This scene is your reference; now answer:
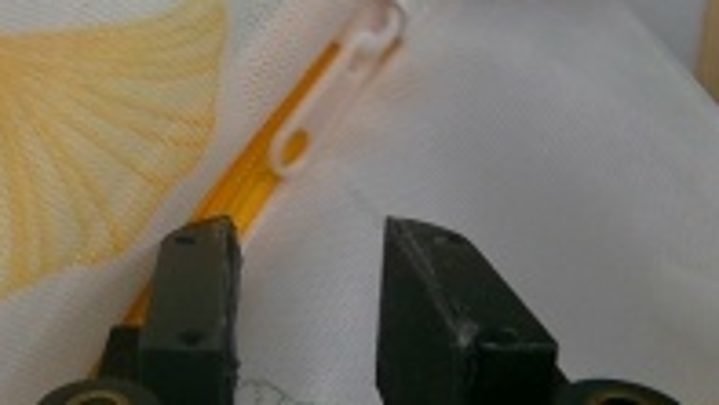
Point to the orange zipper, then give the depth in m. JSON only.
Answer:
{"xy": [242, 180], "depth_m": 0.152}

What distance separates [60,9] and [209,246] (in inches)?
2.75

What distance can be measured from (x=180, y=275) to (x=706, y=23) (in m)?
0.279

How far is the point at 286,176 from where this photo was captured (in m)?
0.160

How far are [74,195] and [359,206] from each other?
62 millimetres

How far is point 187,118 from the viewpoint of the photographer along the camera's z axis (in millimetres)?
149

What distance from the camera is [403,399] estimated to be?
0.305 feet

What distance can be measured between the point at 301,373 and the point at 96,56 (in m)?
0.070

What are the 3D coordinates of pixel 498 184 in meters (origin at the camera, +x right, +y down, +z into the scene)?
(0.030, -0.004, 0.186)

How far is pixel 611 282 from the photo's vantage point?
0.192 metres

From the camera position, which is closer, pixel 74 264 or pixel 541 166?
pixel 74 264

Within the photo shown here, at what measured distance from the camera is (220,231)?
121 mm

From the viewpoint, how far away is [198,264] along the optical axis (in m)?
0.100

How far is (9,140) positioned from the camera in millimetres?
129

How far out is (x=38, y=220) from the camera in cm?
12.2

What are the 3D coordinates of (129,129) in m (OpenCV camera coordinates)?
(-0.042, -0.013, 0.141)

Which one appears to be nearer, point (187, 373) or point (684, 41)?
point (187, 373)
